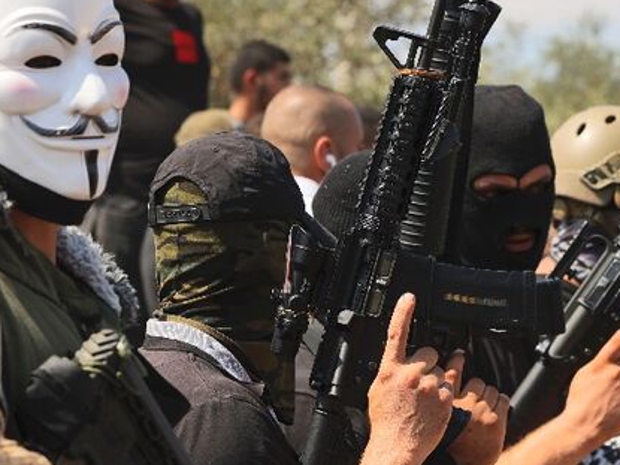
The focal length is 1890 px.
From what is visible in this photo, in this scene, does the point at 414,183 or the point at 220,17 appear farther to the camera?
the point at 220,17

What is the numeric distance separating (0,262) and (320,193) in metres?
1.70

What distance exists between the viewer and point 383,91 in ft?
51.8

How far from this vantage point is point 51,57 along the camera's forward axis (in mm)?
2646

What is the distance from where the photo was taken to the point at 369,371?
3.47m

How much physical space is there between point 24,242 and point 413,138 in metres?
1.19

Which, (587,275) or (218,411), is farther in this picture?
(587,275)

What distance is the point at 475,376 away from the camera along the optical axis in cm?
444

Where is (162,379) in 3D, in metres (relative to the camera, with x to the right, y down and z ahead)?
(-0.21, 0.21, 2.73)

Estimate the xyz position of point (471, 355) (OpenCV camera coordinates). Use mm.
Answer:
(375, 285, 4370)

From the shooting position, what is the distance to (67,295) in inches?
108

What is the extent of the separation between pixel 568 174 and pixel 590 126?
0.22 metres

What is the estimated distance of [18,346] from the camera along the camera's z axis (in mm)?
2481

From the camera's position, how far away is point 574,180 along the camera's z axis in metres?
5.55

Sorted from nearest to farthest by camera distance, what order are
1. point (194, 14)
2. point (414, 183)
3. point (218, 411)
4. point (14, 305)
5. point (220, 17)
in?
point (14, 305), point (218, 411), point (414, 183), point (194, 14), point (220, 17)

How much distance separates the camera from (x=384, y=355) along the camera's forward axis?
335cm

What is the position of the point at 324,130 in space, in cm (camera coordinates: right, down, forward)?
(5, -32, 588)

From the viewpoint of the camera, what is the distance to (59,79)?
8.63 feet

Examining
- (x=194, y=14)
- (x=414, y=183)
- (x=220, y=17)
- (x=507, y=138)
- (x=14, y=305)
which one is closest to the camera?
(x=14, y=305)

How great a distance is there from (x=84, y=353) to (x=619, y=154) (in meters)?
3.36

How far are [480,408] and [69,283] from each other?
1.11 meters

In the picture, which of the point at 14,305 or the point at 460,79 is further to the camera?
the point at 460,79

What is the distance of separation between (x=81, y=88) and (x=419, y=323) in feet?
3.80
